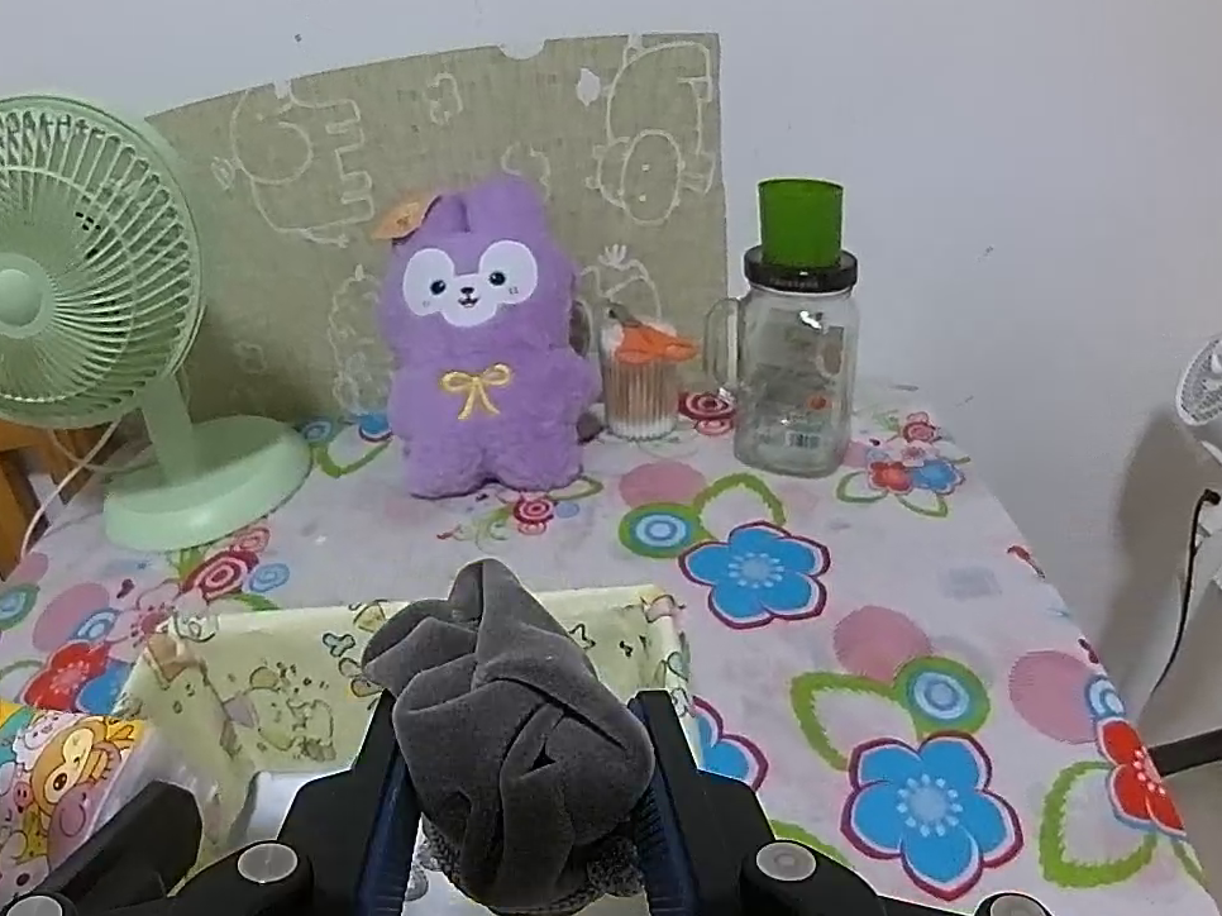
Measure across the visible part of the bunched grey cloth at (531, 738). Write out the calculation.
Real span ≈ 3.1 cm
Edge pixels: (411, 785), (625, 703)
Span in pixels = sqrt((625 - 411)^2 + (785 - 703)^2) = 229 px
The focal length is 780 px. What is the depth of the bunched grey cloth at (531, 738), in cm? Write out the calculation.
Depth = focal length * real span / span in pixels = 780 * 3.1 / 229 = 10.6 cm
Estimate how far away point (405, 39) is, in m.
0.48
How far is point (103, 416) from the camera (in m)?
0.45
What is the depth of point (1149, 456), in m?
0.61
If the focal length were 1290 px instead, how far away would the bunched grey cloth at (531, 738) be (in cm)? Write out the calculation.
Depth = focal length * real span / span in pixels = 1290 * 3.1 / 229 = 17.5 cm
